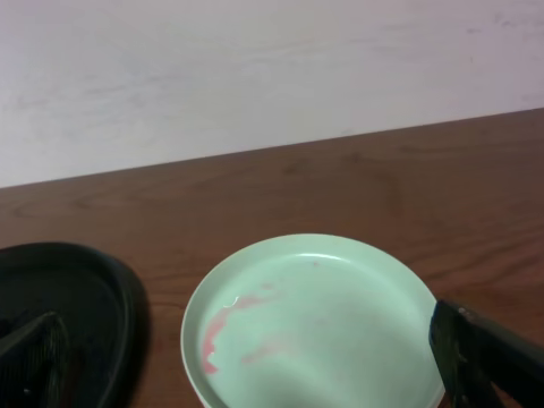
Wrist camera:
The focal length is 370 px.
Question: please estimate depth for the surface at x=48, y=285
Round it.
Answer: 37 centimeters, roughly.

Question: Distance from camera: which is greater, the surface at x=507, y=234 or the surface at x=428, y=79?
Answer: The surface at x=428, y=79, I'd say.

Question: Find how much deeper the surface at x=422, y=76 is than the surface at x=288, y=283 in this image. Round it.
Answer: 24 centimeters, approximately.

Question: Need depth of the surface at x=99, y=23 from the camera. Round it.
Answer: Its depth is about 49 centimeters.

